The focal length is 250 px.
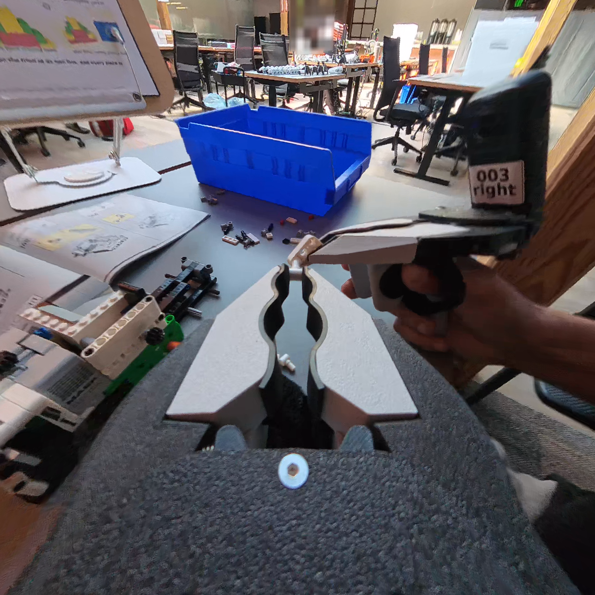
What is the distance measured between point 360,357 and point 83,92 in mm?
518

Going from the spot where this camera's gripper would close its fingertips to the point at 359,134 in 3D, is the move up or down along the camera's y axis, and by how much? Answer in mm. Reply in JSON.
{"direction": "up", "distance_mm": 298}

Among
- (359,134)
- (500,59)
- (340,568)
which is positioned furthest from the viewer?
(500,59)

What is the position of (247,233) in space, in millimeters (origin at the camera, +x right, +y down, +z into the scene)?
(-74, -94, 367)

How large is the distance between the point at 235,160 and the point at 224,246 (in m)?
0.169

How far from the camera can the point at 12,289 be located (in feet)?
0.774

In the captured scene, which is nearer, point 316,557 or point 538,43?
point 316,557

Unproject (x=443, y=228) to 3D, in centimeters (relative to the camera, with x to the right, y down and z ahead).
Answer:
(9.6, -4.6, 16.4)

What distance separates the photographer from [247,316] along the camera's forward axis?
0.098 metres

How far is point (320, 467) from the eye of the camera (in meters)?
0.050

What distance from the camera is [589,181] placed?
48.1 centimetres

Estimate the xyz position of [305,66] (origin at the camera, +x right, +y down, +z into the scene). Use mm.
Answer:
(86, -2620, 2835)

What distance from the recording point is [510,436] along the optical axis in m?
0.870

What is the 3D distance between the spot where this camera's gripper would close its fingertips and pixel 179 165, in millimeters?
547

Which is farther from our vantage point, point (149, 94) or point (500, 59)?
point (500, 59)

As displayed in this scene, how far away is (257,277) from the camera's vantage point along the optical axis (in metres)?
0.302

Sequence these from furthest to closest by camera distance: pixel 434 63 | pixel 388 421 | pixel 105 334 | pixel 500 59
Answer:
pixel 434 63 > pixel 500 59 > pixel 105 334 > pixel 388 421

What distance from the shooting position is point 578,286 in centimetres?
145.7

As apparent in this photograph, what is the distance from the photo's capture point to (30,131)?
266.0 centimetres

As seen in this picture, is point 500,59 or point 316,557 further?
point 500,59

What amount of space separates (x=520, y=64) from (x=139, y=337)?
5.391 m

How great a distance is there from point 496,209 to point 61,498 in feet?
1.183

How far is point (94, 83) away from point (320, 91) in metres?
4.050

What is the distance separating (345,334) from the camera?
0.090 metres

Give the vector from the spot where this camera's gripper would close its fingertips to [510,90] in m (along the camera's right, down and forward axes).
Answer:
(0.131, -0.113, 0.001)

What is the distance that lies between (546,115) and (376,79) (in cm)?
579.0

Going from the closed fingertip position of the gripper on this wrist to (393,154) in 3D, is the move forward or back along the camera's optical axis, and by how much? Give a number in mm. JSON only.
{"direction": "forward", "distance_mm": 2957}
